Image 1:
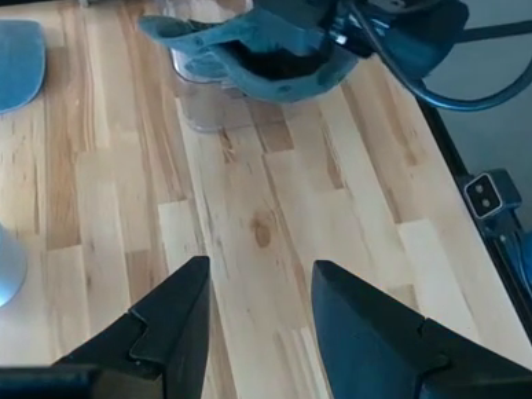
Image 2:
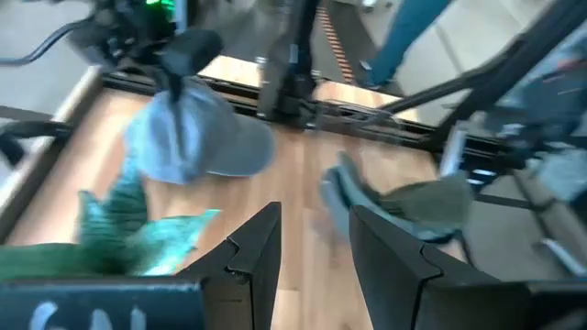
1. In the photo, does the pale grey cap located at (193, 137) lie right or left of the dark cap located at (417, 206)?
Left
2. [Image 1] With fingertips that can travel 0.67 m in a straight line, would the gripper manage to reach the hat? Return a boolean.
True
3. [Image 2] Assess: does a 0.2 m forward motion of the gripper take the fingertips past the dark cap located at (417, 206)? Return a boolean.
False
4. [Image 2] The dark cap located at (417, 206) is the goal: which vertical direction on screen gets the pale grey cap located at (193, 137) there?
Down
